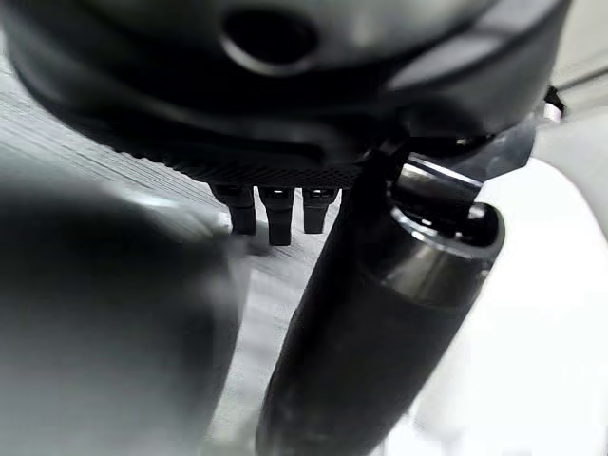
[request] Is the separation between point x=453, y=216 and the camera under 14 cm?
[reply] Yep
[request] In this picture, how far from the camera is point x=416, y=254 (cm)?
[reply] 6.5 cm
[request] Which has the larger distance to the camera, point x=330, y=319 or point x=480, y=137?
[reply] Point x=330, y=319
[request] what depth is point x=382, y=223 at
[cm]
[reply] 6.8 cm
[request] What's the straight distance from point x=382, y=223 over to point x=453, y=216 (cm)?
[reply] 1.9 cm
[request] In this picture, how far from the camera is point x=361, y=316 (cm)?
[reply] 7.6 cm
